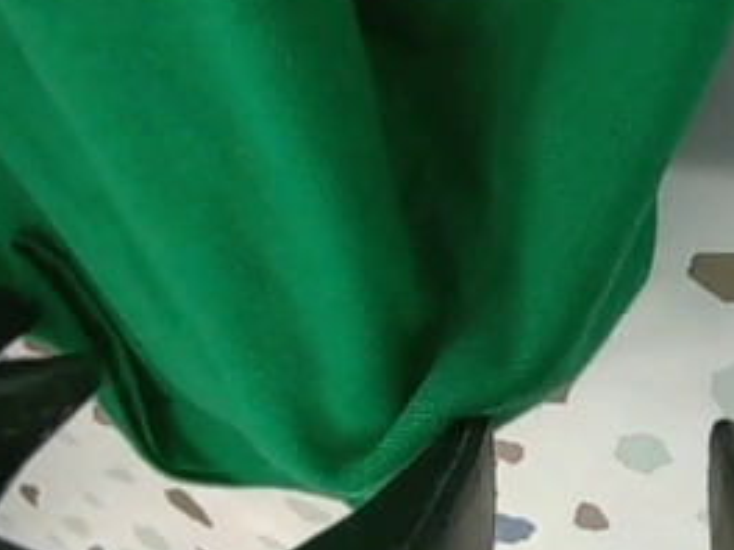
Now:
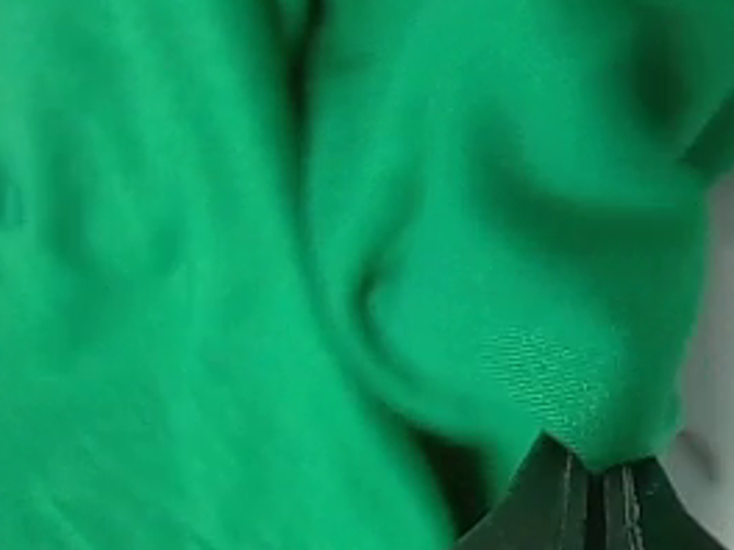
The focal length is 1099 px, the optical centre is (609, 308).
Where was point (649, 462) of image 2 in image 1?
on the gripper
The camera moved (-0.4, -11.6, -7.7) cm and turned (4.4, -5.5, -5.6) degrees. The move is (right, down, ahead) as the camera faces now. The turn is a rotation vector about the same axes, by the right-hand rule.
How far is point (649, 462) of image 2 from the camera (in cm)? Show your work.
In image 1: it moves with the camera, so can't triangulate
Depth ≈ 12.5 cm
